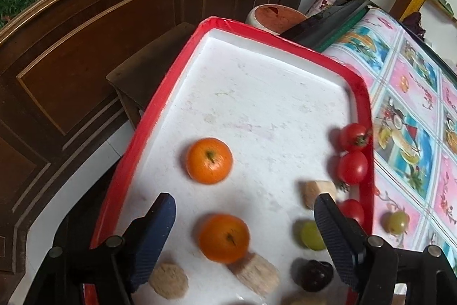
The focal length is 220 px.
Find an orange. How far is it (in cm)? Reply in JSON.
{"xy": [209, 160], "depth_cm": 15.0}
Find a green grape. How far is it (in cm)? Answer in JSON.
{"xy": [311, 237], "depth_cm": 15.1}
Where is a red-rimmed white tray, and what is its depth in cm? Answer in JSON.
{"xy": [242, 86], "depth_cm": 22.1}
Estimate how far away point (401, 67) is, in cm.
33.2
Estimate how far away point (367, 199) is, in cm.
17.4
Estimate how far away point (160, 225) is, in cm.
8.7
